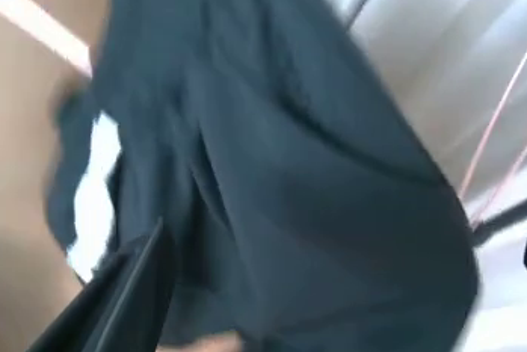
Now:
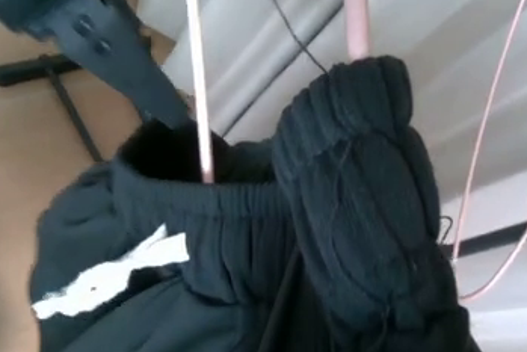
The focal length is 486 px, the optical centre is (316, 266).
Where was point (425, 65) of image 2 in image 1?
[450, 55]
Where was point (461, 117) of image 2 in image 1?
[495, 100]
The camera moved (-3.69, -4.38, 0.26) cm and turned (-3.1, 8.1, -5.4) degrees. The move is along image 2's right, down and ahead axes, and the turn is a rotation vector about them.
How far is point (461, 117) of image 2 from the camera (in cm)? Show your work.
In image 1: (495, 100)
Lens distortion: small
Corrected for the turn = (495, 100) rotated by (3.1, -8.1, 5.4) degrees = (438, 92)
Shift in y = 92 - 117 = -25 px
Pixels from centre = 92 - 266 = -174 px
Depth = (focal length * move down - pixels from centre * move ahead) / shift = (486 * (-4.38) - (-174) * 0.26) / (-25) = (-2128.68 - (-45.24)) / (-25) = -2083.44 / (-25) = 83.3 cm
